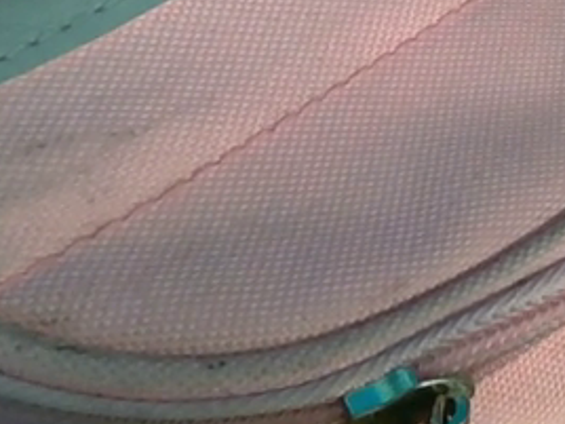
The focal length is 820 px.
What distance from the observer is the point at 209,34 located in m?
0.088

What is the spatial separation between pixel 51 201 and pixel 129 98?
1.3 centimetres

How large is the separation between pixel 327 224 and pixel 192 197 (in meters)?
0.014

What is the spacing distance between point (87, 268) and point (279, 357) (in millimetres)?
20

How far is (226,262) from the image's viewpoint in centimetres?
8.4

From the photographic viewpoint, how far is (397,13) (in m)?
0.093

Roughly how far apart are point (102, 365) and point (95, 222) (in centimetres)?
1.4

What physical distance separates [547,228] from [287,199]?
29 mm

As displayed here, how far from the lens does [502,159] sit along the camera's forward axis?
9.1 cm

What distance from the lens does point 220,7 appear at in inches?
3.50

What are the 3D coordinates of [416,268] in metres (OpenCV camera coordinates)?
(0.014, 0.006, 0.085)

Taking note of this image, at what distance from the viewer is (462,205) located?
88 millimetres

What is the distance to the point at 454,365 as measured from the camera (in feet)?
0.279

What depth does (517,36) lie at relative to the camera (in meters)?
0.096

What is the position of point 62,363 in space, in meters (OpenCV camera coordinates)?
(-0.020, 0.014, 0.082)

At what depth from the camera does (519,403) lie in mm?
90

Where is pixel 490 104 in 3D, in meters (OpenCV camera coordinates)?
(0.024, -0.013, 0.093)
